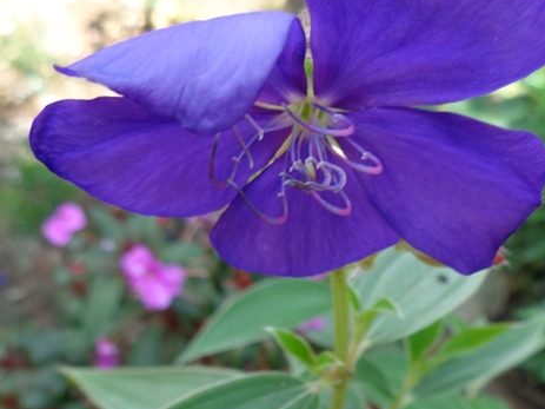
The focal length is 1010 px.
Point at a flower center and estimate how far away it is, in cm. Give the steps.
Pixel: (303, 154)
Endpoints: (214, 144), (381, 165)
Span in pixels = √((381 − 214)² + (165 − 144)²) = 168 px
Real span ≈ 2.7 cm
Distance = focal length × real span / span in pixels = 1010 × 2.7 / 168 = 16.2 cm
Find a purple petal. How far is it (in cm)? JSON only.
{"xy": [430, 10], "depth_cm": 13.9}
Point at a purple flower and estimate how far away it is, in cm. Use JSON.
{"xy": [341, 110], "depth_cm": 16.0}
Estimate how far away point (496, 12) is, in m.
0.138
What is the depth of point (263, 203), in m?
0.165
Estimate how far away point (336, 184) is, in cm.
15.9
